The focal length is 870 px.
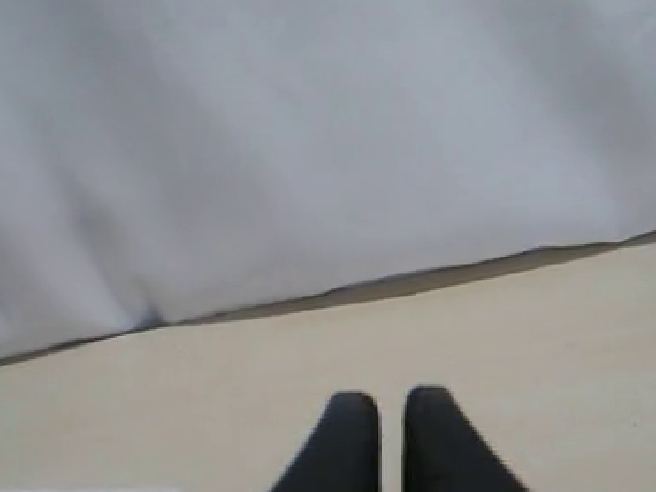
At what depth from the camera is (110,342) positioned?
78.5 cm

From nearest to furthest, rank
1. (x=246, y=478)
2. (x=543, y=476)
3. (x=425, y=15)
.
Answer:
(x=543, y=476) → (x=246, y=478) → (x=425, y=15)

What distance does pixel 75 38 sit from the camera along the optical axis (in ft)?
2.264

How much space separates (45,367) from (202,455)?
0.263 meters

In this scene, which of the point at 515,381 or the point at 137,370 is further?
the point at 137,370

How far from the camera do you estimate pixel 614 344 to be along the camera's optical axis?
0.560 m

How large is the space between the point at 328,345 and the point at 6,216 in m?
0.300

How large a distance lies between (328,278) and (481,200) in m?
0.144

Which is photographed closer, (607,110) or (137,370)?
(607,110)

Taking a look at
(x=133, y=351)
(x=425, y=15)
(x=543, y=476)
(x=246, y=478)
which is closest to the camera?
(x=543, y=476)

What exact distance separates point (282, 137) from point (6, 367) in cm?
33.6

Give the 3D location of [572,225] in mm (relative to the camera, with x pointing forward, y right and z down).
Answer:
(688, 194, -16)

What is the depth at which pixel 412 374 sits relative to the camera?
0.593 meters

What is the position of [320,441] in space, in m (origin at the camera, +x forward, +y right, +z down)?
(0.099, -0.001, 0.022)

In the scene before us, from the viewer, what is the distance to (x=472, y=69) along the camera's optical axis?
657mm

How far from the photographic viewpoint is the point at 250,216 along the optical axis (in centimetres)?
71.9

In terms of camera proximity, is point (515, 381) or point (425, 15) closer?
point (515, 381)

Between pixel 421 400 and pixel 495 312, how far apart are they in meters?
0.545

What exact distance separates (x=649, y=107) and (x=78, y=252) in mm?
485

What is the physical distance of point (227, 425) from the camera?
598 millimetres

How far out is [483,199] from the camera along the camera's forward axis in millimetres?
684

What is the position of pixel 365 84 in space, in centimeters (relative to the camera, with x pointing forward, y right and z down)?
(66.6, 2.8, -12.4)

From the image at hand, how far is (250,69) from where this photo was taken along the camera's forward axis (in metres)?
0.675
